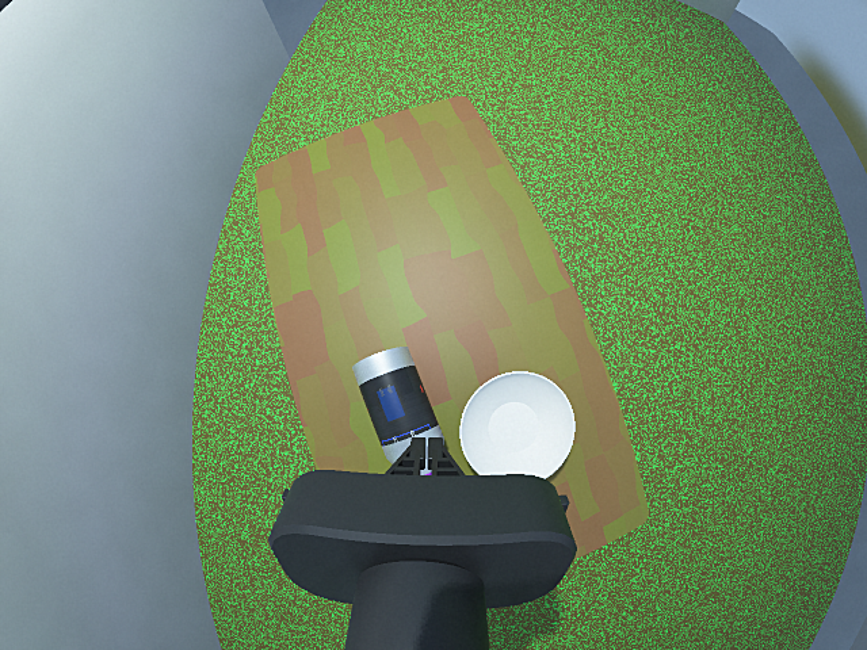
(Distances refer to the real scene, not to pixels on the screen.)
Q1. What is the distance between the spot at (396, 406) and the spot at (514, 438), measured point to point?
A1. Approx. 10.1 centimeters

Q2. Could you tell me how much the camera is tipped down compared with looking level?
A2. Approx. 78°

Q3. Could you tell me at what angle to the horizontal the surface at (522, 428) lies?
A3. Approx. 0°

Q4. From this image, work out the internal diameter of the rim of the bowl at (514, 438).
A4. Approx. 8.5 centimeters

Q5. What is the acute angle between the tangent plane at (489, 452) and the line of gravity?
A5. Approx. 50°

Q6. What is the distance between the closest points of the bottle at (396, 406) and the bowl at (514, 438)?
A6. Approx. 1.2 centimeters

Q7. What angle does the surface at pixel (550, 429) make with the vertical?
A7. Approx. 49°

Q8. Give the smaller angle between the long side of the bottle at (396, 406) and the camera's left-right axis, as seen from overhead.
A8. Approx. 68°

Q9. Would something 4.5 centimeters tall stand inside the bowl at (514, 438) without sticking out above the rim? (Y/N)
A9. N

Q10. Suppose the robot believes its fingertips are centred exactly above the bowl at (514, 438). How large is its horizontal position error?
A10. Approx. 6.2 centimeters

